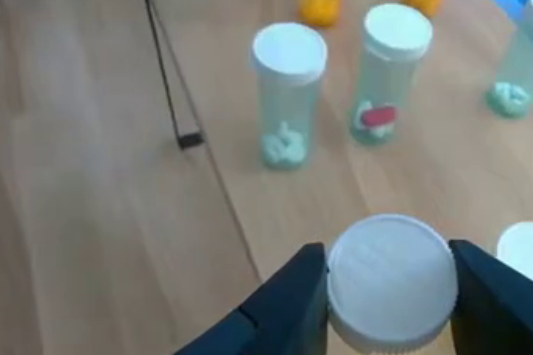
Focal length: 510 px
If this photo were rotated 90 degrees counterclockwise, would the white-capped yellow bottle at (388, 291) be above or below the medicine bottles at (289, 95)?
A: below B: above
-> B: above
Subtracting the camera distance of the medicine bottles at (289, 95) from that of the white-capped yellow bottle at (388, 291), is the result negative or positive?
A: negative B: positive
-> A: negative
If a spotlight crossed the photo starting at the right edge, would it light the white-capped yellow bottle at (388, 291) before or after lighting the centre?
A: after B: before
-> B: before
